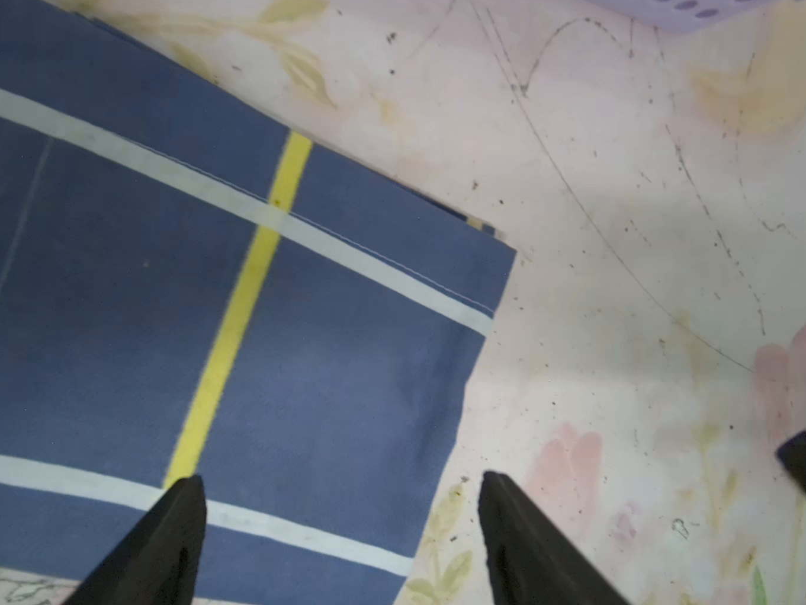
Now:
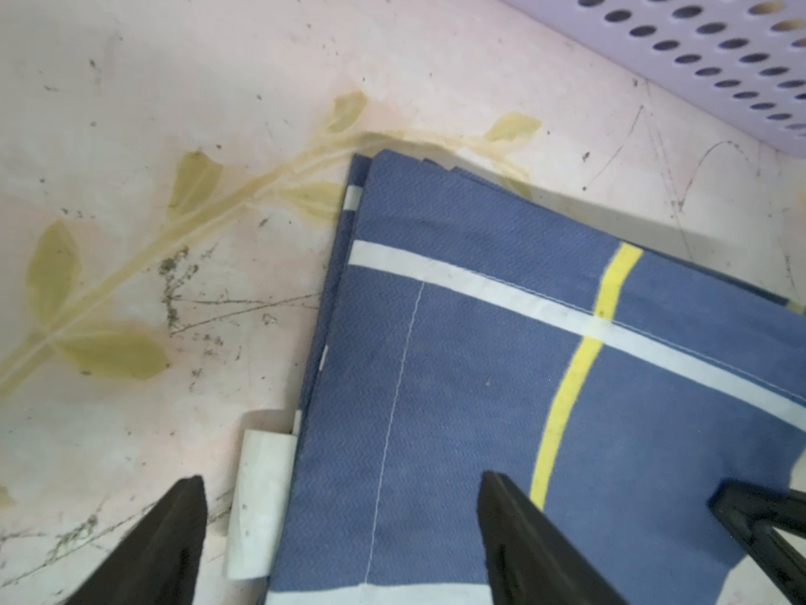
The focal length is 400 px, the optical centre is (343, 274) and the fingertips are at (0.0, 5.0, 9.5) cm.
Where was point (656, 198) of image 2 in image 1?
[489, 82]
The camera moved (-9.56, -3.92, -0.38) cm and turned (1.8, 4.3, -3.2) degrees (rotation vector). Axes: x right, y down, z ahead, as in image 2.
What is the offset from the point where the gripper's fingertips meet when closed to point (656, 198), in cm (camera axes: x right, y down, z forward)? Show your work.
In image 1: (489, 82)
Lens distortion: small
With the camera's turn undone = (489, 82) rotated by (-1.8, -4.3, 3.2) degrees = (464, 109)
Disparity in x = 464 − 656 = -192 px
Pixels from centre = 464 − 343 = 121 px
Depth = (focal length × move right − pixels from centre × move ahead) / disparity = (400 × (-9.56) − 121 × (-0.38)) / (-192) = (-3824 − (-45.98)) / (-192) = -3778.02 / (-192) = 19.7 cm
Right of the camera ≈ 15.5 cm
Down from the camera ≈ -3.5 cm
From the fingertips = (right, down, depth) − fingertips = (15.5, -3.5, 19.7) − (0.0, 5.0, 9.5) = (15.5, -8.5, 10.2) cm
Between the fingers? no
